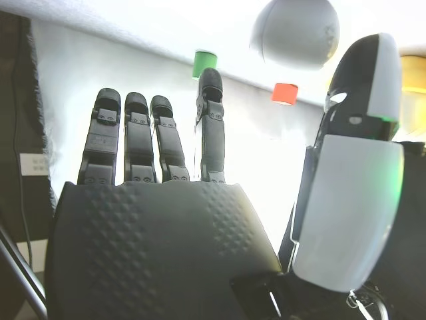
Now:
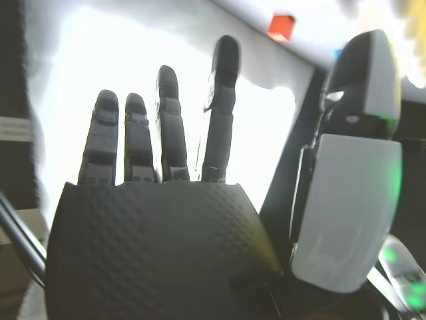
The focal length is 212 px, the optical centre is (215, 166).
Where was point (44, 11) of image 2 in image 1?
[59, 124]
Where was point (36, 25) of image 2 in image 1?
[53, 137]
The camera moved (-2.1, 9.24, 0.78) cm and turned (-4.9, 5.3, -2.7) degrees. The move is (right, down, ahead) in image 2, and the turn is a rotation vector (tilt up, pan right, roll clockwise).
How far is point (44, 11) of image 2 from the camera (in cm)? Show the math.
Match in image 1: (59, 124)
Lens distortion: too large to triangulate
Depth by eye ≈ 22.3 cm
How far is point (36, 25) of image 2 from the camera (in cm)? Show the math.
Match in image 1: (53, 137)
Lens distortion: too large to triangulate
Depth by eye ≈ 22.5 cm
